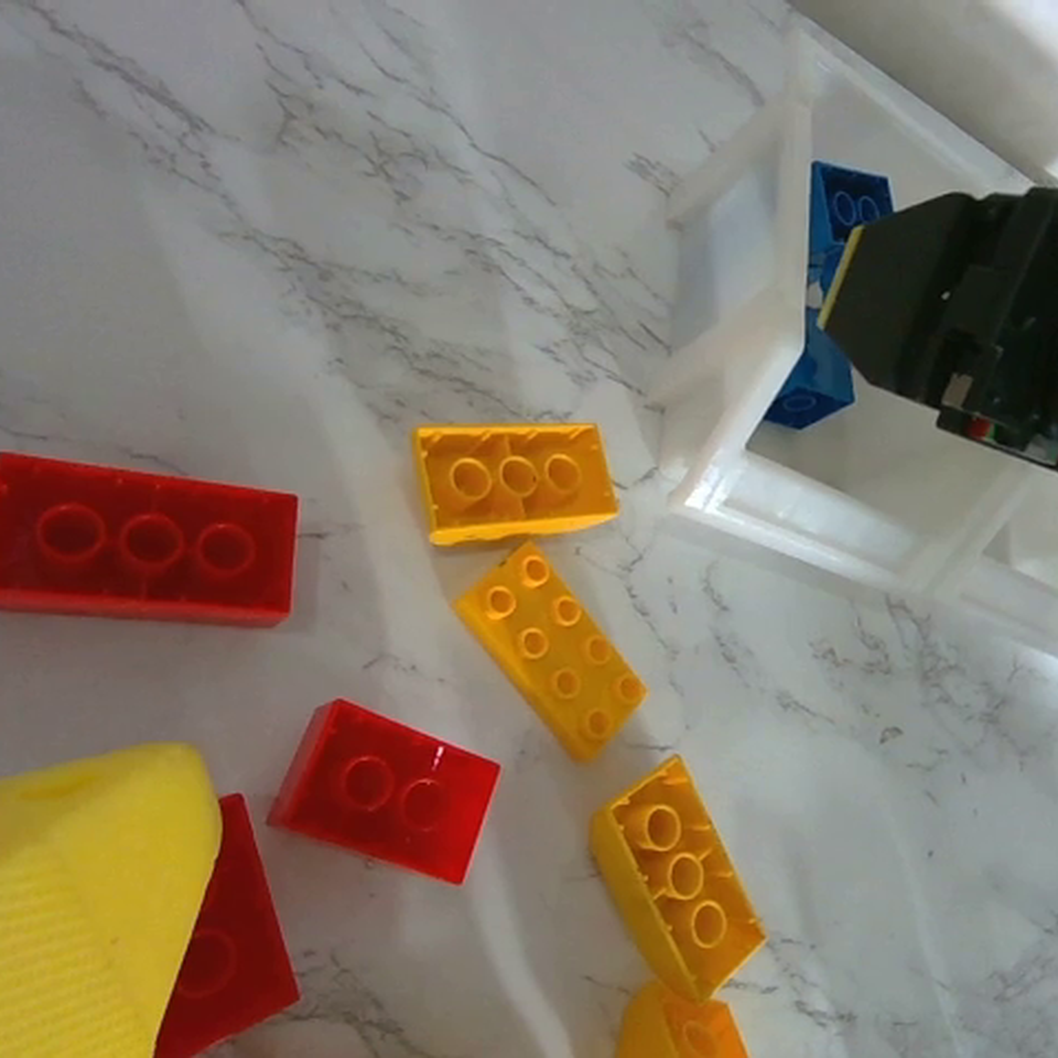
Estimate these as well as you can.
(1) With x increasing toward the image's left edge, which of the long red lego at x=100, y=541 or the blue lego at x=849, y=199 has the larger x?
Solution: the long red lego
(2) Ranked by vertical place in the image, with rank 1 nearest the top edge, which of the long red lego at x=100, y=541 or the yellow lego at x=668, y=871 has the lower-numbered rank?
Solution: the long red lego
(3) If a lamp at the camera lit two equally pale objects, which would get less light, the blue lego at x=849, y=199 or the long red lego at x=100, y=541?
Solution: the blue lego
(4) To widen the gap between the long red lego at x=100, y=541 and the blue lego at x=849, y=199 by moving only the blue lego at x=849, y=199, should it be shoved left or right in the image?
Solution: right
